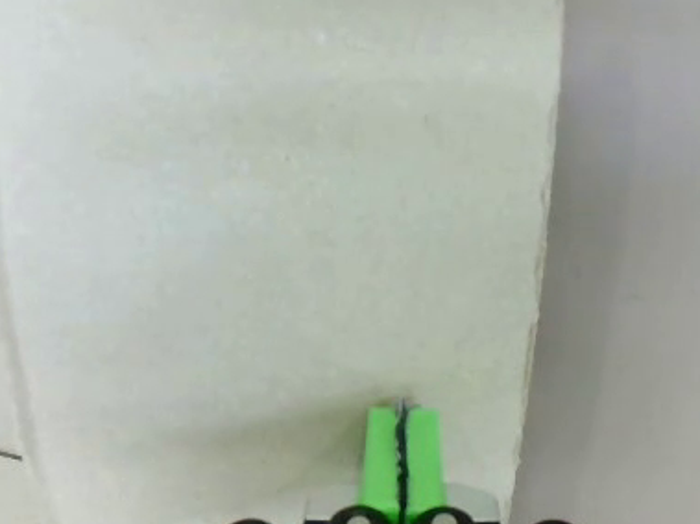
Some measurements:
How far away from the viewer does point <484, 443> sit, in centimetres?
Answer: 14 cm.
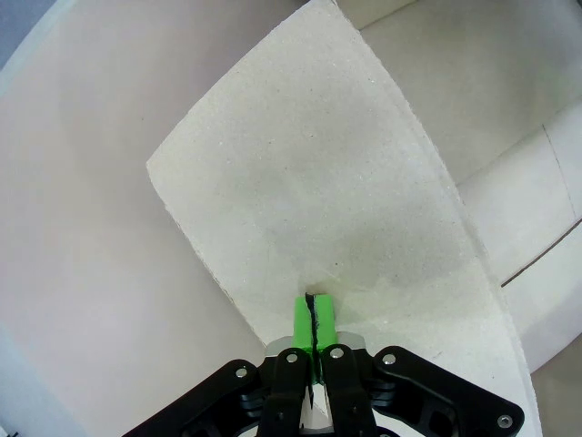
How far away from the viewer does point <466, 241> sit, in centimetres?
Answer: 12 cm.
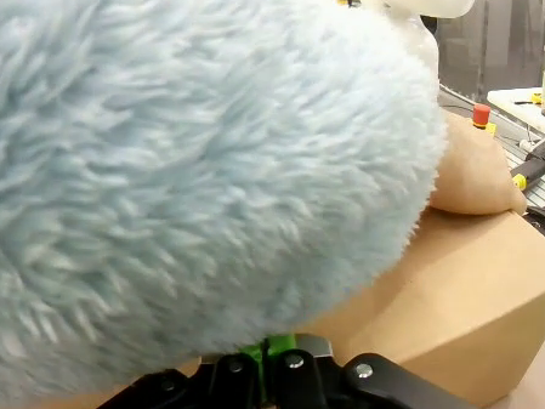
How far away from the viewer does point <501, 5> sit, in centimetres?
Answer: 271 cm.
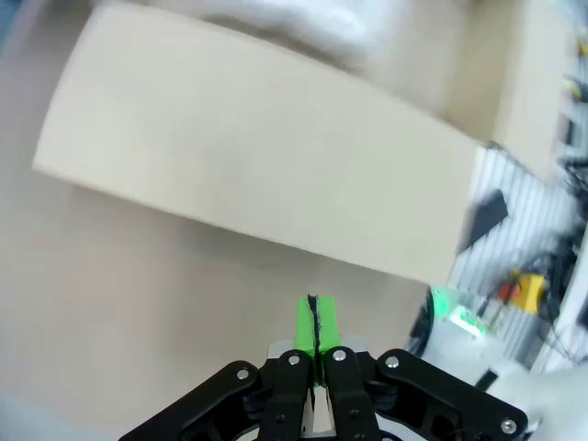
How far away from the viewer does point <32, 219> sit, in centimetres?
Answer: 29 cm.
